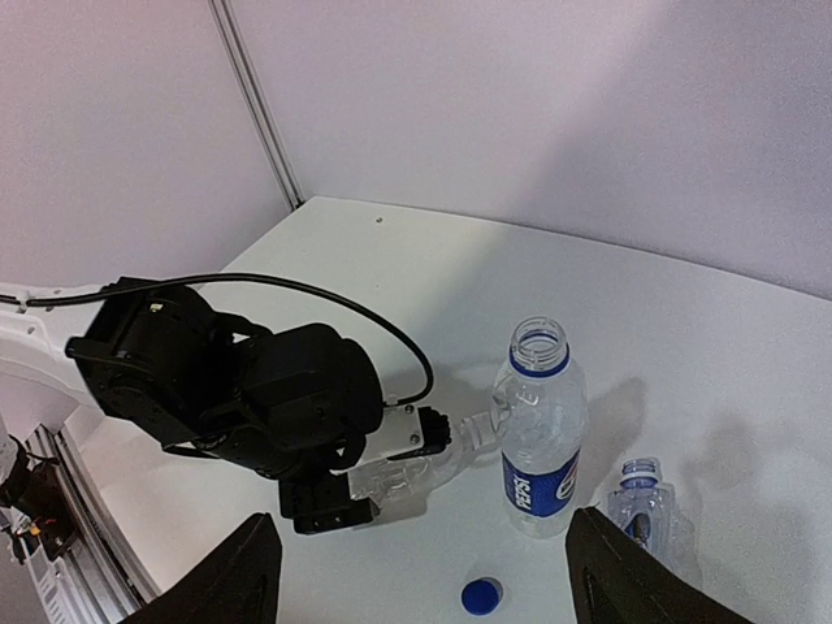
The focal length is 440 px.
Query: left or right for the bottle at pixel (538,397)
Result: right
Query: What distance is the blue cap at pixel (484,592) from the robot's fingertips? In centimeters, please. Round it.
Result: about 28 centimeters
Query: How far in front of the tool tip does the bottle at pixel (538,397) sit along the tool axis, ignoring sideways offset? In centimeters, please. Round it.
Result: about 12 centimeters
